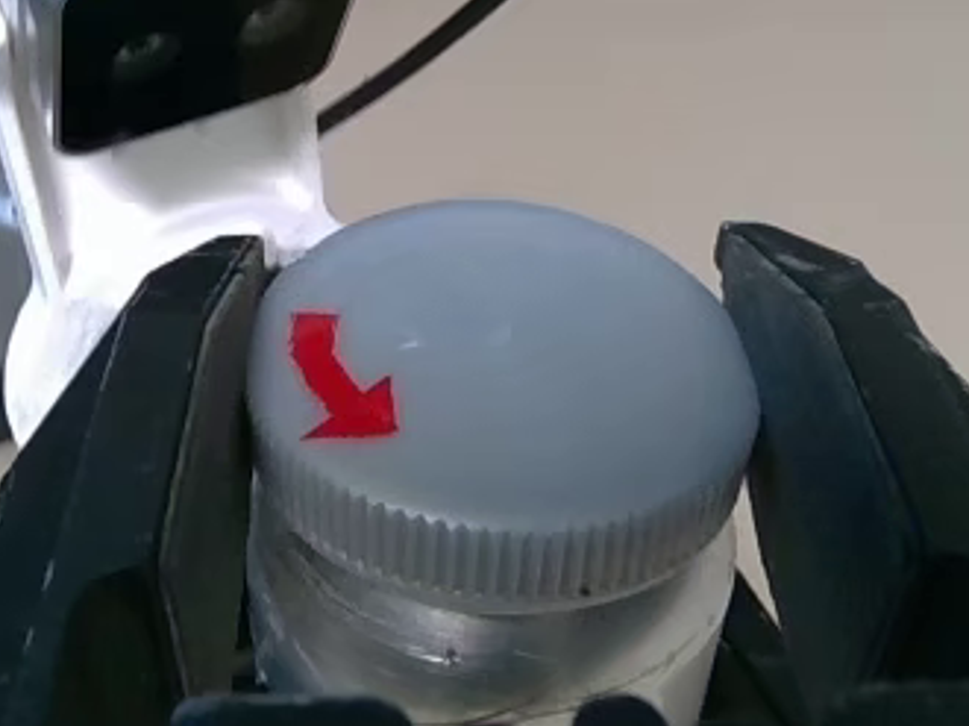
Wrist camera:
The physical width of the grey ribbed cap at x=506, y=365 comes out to 46 millimetres.
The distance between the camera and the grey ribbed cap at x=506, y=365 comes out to 108 millimetres.
